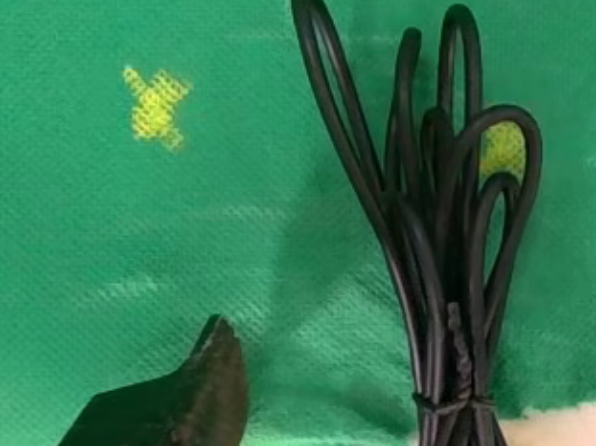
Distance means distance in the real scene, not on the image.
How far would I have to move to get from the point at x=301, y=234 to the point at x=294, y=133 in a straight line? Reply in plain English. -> The distance is about 18 mm.
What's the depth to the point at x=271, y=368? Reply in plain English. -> It's about 156 mm away.
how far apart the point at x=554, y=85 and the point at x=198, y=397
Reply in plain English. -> That's roughly 83 mm.
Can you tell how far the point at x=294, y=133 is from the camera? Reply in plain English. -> The depth is 155 mm.
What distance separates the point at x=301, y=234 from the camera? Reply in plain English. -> It's 155 mm away.
